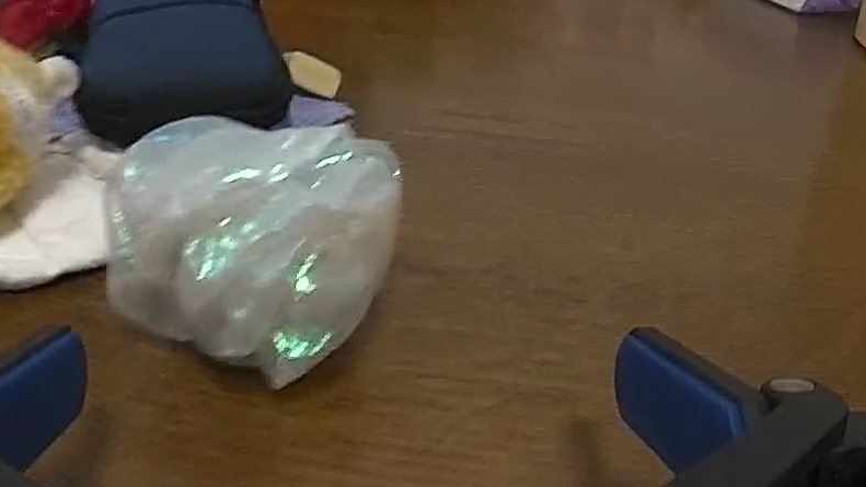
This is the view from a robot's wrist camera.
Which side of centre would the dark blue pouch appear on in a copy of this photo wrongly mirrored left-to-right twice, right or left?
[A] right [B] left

[B]

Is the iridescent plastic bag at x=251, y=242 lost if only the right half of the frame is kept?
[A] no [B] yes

[B]

